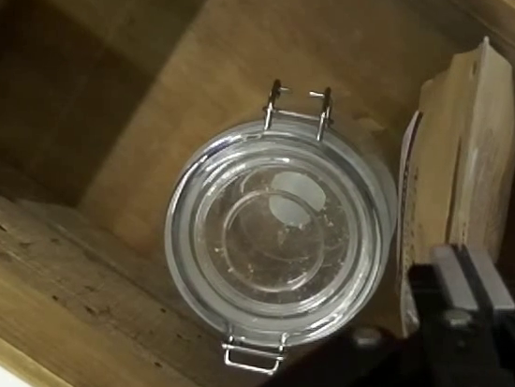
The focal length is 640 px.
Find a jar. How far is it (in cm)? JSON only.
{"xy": [282, 207], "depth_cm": 26.0}
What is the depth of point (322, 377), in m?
0.110
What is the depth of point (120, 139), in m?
0.360
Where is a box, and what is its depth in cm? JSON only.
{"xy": [99, 3], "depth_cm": 34.8}
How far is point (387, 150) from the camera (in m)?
0.353
